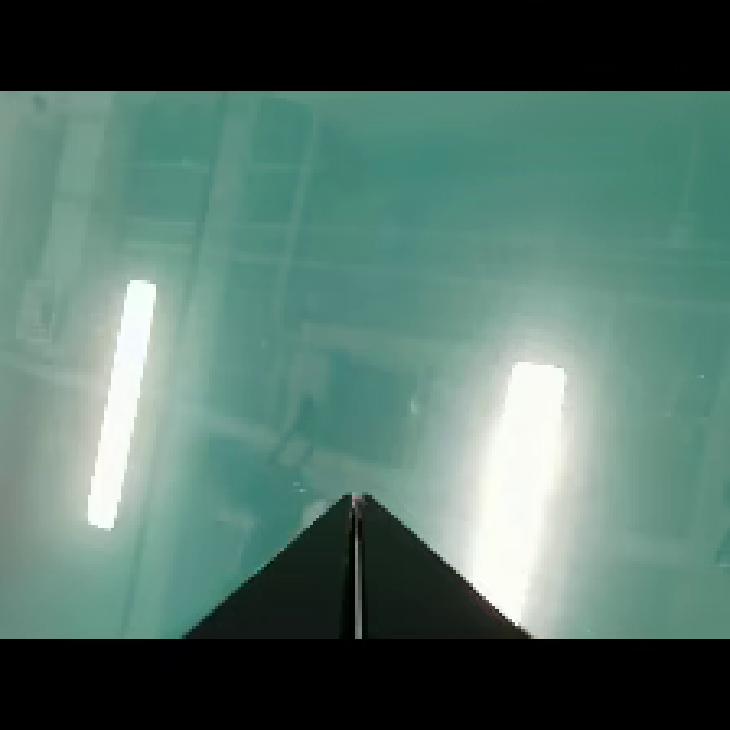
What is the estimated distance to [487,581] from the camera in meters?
0.378

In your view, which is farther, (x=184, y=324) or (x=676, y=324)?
(x=184, y=324)

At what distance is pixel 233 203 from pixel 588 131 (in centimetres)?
21.7

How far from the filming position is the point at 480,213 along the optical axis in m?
0.398

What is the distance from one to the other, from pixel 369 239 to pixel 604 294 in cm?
13.4

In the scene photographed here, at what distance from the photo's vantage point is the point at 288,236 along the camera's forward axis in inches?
17.97

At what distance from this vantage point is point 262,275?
1.513ft

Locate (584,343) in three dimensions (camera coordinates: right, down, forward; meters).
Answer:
(0.131, -0.030, 0.365)

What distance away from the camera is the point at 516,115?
391 mm

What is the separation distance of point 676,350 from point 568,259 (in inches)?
2.70

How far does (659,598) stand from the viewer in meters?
0.340

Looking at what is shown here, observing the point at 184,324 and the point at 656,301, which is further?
the point at 184,324

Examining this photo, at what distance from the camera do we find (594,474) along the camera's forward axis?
1.176 ft

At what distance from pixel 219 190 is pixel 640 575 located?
1.097ft

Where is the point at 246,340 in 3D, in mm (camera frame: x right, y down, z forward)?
(-43, -40, 459)

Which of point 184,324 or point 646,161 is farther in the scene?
point 184,324

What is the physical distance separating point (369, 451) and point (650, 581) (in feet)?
0.501

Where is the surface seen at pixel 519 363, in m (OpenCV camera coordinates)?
(0.103, -0.021, 0.378)

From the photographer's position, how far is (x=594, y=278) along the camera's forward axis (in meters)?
0.365

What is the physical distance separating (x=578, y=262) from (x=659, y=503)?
122 mm

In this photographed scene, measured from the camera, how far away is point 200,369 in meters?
0.475
